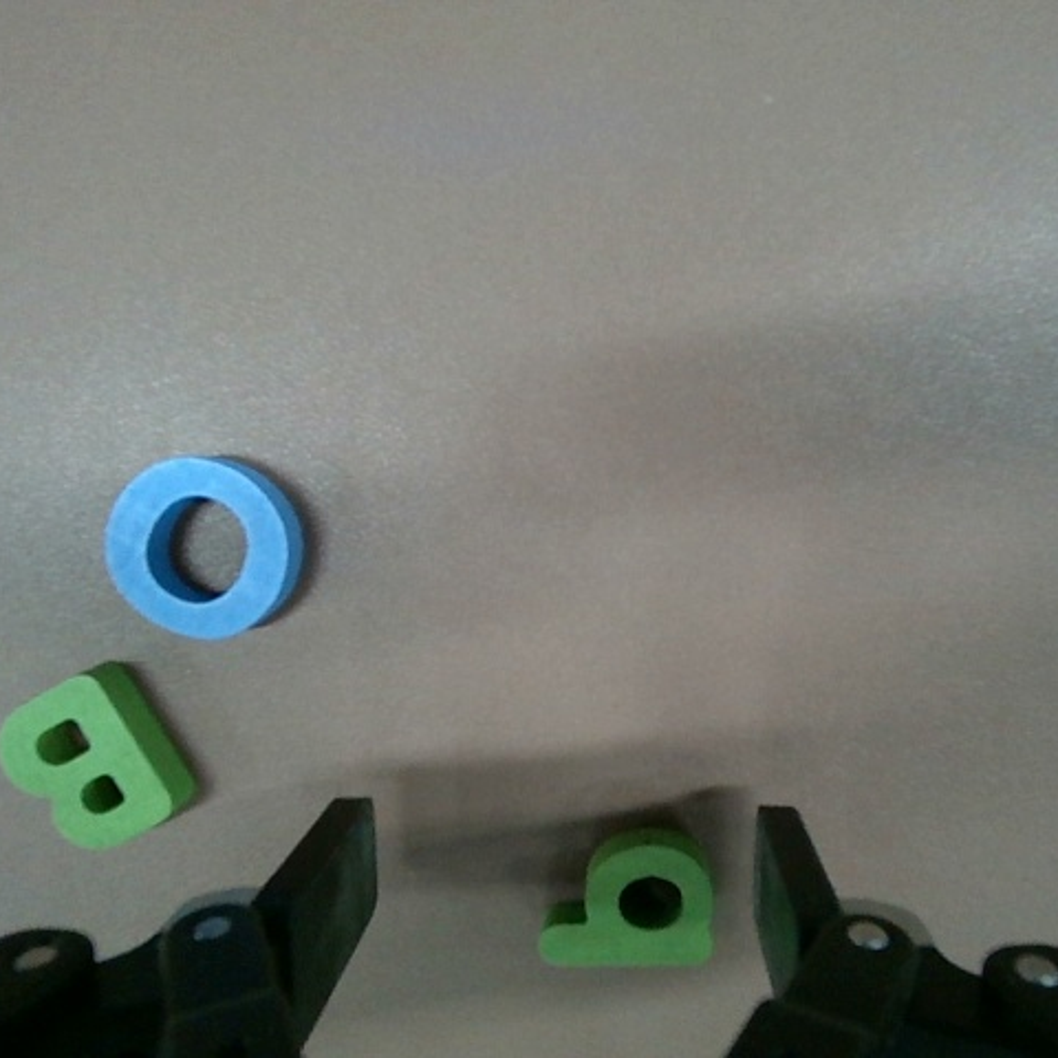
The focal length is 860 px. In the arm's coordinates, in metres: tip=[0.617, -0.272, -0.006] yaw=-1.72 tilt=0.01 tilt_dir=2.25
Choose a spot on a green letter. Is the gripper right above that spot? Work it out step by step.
Green letter: pixel (638, 900)
Going straight down, the gripper lands at: (563, 861)
Error right in the picture ≈ 0.014 m
Error up in the picture ≈ -0.006 m
Picture right, in the arm's axes = (cos(yaw), sin(yaw)) = (cos(-1.72), sin(-1.72)) = (-0.149, -0.989)
Picture up, in the arm's axes = (-sin(yaw), cos(yaw)) = (0.989, -0.149)
Move = error right × picture right + error up × picture up = 0.014 × (-0.149, -0.989) + (-0.006) × (0.989, -0.149) = (-0.008, -0.013) m
Goal = tip + move = (0.617, -0.272) + (-0.008, -0.013) = (0.609, -0.285) m
Length of the move = √((-0.008)² + (-0.013)²) = 0.015 m
Lined up (within 0.02 m)? 0.015 < 0.02, so yes
